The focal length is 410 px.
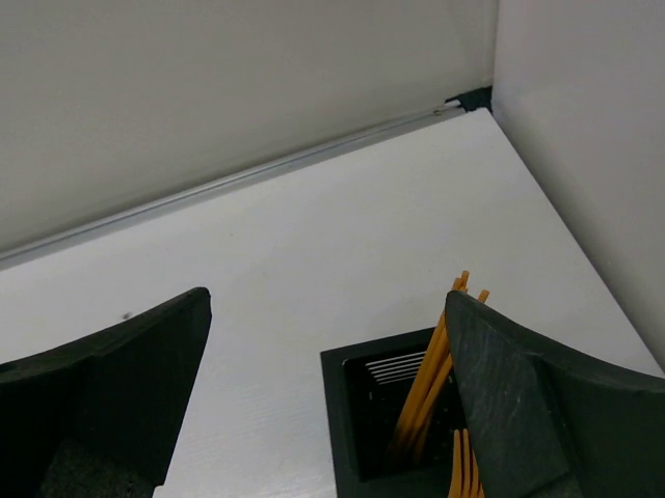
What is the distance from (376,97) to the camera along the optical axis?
22.11 inches

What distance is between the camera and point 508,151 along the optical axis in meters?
0.506

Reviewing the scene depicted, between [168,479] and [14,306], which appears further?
[14,306]

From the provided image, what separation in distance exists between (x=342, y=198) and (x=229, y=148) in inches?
7.32

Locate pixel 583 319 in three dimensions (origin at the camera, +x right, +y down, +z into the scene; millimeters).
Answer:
(231, 70, 386)

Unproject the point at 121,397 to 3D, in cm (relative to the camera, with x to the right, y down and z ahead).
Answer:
(-4.9, 3.4, 9.0)

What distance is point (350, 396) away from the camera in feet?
0.919

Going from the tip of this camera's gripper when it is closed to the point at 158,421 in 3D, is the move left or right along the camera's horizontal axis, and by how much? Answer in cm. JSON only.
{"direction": "left", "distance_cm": 4.3}

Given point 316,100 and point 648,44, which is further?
point 316,100

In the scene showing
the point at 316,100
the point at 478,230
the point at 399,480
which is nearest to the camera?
the point at 399,480

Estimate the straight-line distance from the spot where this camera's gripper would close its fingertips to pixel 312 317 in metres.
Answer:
0.306

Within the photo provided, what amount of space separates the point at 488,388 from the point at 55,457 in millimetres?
94

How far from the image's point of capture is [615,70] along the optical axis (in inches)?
12.41

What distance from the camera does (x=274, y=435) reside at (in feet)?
1.289

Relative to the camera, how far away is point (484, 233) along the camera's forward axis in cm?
45.5

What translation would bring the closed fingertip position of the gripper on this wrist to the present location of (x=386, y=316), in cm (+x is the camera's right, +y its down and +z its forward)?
(5.3, 5.6, 28.1)

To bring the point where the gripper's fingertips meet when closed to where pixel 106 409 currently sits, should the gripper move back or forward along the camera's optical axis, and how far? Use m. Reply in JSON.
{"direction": "back", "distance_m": 0.065}

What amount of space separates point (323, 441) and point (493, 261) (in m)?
0.251

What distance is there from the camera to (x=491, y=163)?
503mm

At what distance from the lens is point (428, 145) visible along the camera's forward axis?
0.540 meters

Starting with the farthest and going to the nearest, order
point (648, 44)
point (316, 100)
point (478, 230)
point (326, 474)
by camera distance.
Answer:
point (316, 100) > point (478, 230) > point (326, 474) > point (648, 44)

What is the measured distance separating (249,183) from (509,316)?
38.5cm

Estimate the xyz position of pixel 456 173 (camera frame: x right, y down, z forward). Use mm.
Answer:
(143, -90, 507)

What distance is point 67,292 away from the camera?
1.799ft

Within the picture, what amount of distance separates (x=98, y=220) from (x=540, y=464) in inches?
26.81

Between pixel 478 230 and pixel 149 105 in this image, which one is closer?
pixel 478 230

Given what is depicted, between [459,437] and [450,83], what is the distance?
1.610ft
